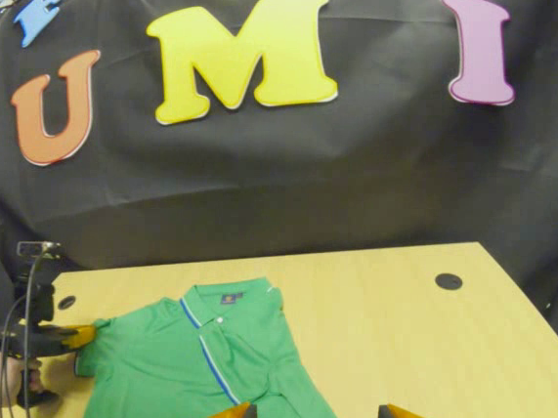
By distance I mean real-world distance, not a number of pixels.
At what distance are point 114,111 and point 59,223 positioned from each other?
35.9cm

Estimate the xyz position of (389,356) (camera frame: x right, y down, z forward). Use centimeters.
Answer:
(15.4, 23.2, 37.2)

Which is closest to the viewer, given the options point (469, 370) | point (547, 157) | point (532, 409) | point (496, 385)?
point (532, 409)

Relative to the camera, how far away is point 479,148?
531 mm

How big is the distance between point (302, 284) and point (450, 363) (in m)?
0.32

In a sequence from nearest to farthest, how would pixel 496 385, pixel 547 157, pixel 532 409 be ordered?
pixel 532 409 < pixel 496 385 < pixel 547 157

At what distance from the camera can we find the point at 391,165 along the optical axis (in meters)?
0.58

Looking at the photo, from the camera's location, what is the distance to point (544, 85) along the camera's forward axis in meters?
0.44

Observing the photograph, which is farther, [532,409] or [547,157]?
[547,157]

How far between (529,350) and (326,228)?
1.553 feet

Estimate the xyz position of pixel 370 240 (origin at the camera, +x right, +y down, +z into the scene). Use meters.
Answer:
(0.201, 0.075, 0.662)

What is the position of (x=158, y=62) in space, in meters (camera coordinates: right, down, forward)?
(-0.248, -0.349, 0.538)

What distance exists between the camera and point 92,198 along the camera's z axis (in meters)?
0.65

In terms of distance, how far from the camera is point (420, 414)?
0.27 metres

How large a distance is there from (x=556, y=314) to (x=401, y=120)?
794mm

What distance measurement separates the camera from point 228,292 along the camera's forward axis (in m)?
0.58

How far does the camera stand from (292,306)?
20.30 inches

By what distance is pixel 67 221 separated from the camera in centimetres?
67.5

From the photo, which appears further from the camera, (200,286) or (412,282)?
(200,286)

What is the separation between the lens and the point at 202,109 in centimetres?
57.1

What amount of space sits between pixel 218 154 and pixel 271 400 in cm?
49.1

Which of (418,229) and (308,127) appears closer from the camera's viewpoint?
(308,127)

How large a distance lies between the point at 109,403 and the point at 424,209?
70.9cm
